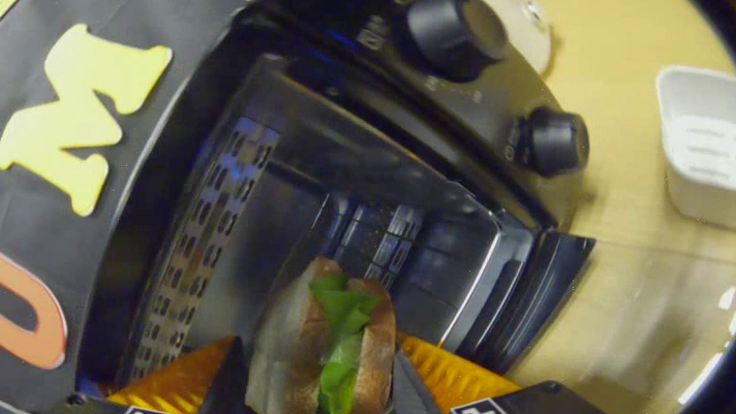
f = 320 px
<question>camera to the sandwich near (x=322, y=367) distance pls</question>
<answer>10.3 centimeters</answer>
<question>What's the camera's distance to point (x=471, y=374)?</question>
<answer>9.9 centimeters</answer>
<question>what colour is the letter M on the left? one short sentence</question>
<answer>The letter M is yellow.</answer>
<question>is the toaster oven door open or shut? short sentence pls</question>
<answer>The toaster oven door is open.</answer>
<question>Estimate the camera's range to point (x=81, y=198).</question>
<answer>35.0 centimeters</answer>
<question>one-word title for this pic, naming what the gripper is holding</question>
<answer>Sandwich</answer>
